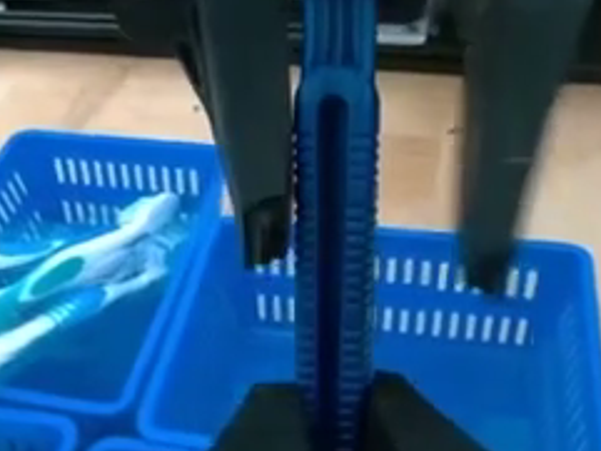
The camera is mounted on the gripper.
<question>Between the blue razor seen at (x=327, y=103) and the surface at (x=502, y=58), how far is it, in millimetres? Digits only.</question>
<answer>23</answer>
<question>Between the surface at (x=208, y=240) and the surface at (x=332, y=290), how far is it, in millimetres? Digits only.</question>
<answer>242</answer>
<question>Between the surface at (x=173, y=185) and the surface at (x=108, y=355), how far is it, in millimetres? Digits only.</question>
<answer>93</answer>
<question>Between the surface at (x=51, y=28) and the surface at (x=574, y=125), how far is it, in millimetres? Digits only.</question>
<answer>346</answer>
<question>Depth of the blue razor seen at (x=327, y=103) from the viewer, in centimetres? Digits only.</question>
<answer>9.2</answer>
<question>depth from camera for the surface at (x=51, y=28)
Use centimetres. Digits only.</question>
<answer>55.2</answer>
